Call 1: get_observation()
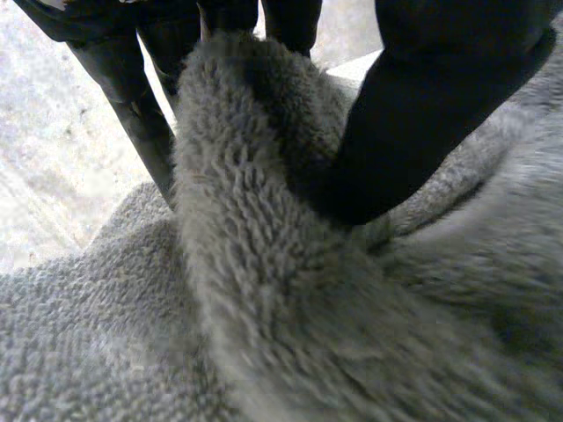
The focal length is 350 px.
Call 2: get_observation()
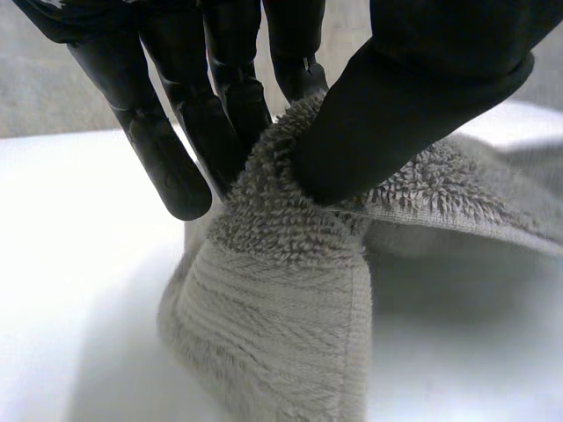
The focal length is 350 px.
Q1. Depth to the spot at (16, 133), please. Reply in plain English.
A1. Depth: 59.0 centimeters.

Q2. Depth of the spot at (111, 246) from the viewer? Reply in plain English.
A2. Around 33.5 centimeters.

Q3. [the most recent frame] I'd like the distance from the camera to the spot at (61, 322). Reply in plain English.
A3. Somewhere near 25.5 centimeters.

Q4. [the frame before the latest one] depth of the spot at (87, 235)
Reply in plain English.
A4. 52.5 centimeters.

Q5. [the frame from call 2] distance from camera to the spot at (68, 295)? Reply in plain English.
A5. It's 27.9 centimeters away.

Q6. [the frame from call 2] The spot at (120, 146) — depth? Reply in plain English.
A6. About 55.9 centimeters from the camera.

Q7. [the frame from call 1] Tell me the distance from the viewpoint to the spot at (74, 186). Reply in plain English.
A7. 51.2 centimeters from the camera.

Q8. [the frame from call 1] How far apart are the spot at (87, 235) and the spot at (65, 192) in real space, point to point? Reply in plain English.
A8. 7.1 centimeters or so.

